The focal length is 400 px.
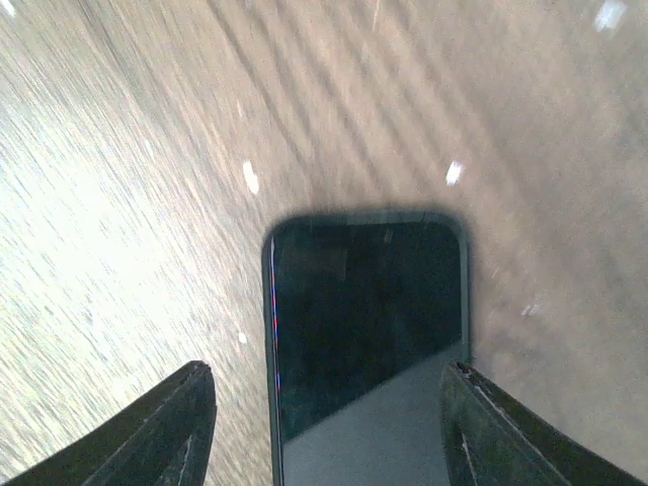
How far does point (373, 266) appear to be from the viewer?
0.467 ft

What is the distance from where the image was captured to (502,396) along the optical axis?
7.3 centimetres

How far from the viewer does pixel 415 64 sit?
0.484ft

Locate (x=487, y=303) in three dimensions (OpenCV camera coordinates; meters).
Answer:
(0.065, 0.024, 0.154)

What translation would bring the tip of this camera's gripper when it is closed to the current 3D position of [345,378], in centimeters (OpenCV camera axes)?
(0.7, 1.5, 5.0)

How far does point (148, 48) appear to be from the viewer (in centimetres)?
14.3

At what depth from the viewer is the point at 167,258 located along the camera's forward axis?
0.485 feet

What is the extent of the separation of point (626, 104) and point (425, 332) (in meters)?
0.119

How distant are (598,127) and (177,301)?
176 millimetres

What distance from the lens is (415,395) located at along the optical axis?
0.147 metres

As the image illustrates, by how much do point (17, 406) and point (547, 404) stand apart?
0.680 ft

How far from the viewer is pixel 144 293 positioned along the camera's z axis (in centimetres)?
14.8

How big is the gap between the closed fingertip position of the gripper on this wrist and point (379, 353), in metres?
0.054

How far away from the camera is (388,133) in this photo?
0.488 feet

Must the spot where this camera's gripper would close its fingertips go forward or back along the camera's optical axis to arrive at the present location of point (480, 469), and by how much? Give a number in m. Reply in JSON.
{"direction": "back", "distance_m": 0.019}

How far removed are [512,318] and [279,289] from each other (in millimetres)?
93

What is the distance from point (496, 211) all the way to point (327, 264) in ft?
0.228

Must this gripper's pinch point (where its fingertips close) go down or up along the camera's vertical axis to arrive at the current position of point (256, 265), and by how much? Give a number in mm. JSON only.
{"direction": "up", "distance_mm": 26}

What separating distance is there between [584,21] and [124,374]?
22.2 centimetres

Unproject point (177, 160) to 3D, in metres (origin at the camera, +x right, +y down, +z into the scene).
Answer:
(-0.053, -0.031, 0.146)

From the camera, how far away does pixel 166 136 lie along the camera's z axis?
145 mm

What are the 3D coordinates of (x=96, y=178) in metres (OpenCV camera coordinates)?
(-0.083, -0.024, 0.145)
